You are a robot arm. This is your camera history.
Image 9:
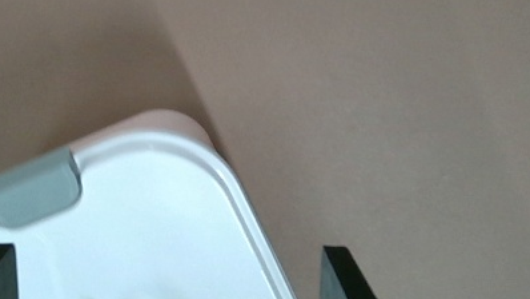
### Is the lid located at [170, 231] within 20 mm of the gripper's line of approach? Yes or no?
No

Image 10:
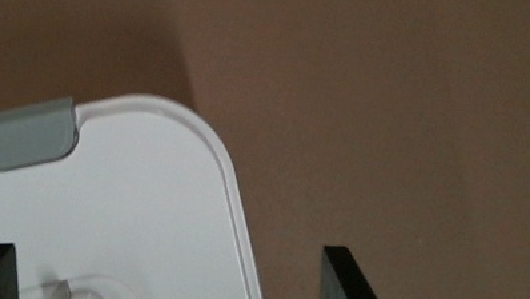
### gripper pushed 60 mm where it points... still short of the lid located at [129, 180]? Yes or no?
Yes

